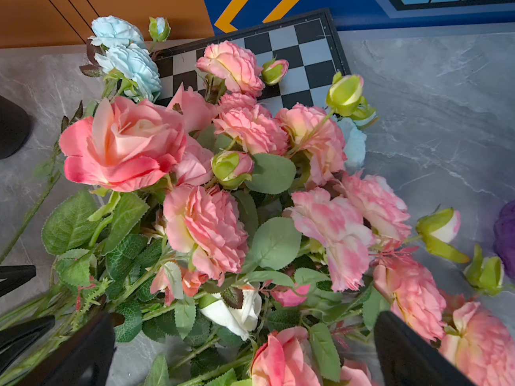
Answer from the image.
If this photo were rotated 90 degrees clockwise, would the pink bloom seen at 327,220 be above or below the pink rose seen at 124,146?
Below
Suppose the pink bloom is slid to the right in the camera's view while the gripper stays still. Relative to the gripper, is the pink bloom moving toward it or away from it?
Away from it
